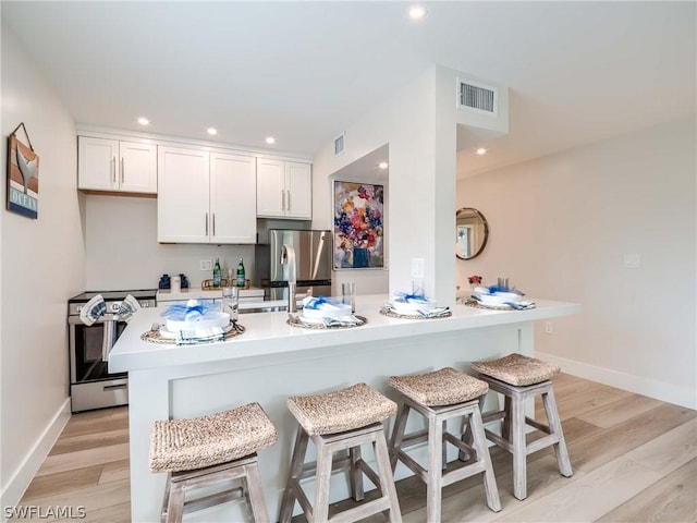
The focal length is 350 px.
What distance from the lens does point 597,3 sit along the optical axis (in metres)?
1.59

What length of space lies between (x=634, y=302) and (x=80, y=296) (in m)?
4.87

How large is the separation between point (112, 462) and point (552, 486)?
8.29 ft

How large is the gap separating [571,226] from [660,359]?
55.1 inches

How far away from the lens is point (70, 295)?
287 centimetres

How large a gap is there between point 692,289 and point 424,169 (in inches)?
99.3

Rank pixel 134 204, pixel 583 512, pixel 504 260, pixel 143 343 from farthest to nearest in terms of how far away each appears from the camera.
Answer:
pixel 504 260, pixel 134 204, pixel 583 512, pixel 143 343

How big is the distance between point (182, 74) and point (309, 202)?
1.94m

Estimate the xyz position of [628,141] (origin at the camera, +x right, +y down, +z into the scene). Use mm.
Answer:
(2535, -1088, 3195)

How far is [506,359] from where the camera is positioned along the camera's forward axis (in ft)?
7.00

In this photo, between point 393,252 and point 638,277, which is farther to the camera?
point 638,277

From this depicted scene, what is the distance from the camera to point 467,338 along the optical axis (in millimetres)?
2174

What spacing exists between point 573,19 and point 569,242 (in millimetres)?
2509

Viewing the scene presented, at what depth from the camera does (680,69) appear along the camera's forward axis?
84.1 inches

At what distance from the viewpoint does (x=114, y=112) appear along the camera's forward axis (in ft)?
9.18

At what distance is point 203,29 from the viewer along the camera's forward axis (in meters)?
1.77

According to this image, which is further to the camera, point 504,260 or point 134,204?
point 504,260

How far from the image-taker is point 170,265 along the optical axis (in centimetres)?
375

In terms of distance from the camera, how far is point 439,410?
64.4 inches

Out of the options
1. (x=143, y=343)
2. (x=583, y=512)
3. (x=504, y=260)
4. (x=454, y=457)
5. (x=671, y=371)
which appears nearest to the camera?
(x=143, y=343)

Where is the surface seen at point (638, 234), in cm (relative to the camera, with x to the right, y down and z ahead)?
(258, -24, 314)

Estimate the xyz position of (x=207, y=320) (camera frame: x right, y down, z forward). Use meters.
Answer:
(-0.54, 0.23, 1.35)
